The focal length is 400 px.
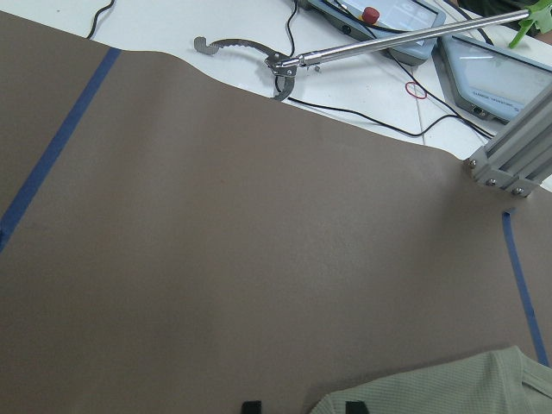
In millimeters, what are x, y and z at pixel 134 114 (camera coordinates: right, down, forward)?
(-116, -78, 327)

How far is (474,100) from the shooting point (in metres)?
0.674

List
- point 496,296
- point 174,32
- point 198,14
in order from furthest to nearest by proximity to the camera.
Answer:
1. point 198,14
2. point 174,32
3. point 496,296

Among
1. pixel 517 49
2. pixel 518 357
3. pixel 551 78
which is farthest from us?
pixel 517 49

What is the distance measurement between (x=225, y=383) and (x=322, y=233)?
135mm

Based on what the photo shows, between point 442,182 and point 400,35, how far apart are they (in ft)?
1.241

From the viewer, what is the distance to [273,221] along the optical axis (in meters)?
0.310

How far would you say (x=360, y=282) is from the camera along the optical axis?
30.3 centimetres

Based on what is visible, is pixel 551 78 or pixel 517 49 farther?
pixel 517 49

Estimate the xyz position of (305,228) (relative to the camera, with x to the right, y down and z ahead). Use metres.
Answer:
(0.023, 0.015, 0.316)

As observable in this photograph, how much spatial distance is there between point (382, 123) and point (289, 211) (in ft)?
1.143

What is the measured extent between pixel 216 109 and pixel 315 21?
450mm

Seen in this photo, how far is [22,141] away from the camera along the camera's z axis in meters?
0.282

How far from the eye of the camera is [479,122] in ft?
2.247

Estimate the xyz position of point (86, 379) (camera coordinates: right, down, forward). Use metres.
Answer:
(-0.102, 0.091, 0.214)

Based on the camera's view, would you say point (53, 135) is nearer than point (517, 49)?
Yes

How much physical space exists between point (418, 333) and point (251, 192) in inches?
6.45

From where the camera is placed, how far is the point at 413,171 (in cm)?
39.5

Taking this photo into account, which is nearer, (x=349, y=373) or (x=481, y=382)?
(x=349, y=373)

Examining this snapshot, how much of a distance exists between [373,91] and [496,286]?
0.397 metres

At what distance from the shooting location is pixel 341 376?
258mm

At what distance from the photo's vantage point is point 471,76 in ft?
2.369

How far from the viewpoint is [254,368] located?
9.63 inches
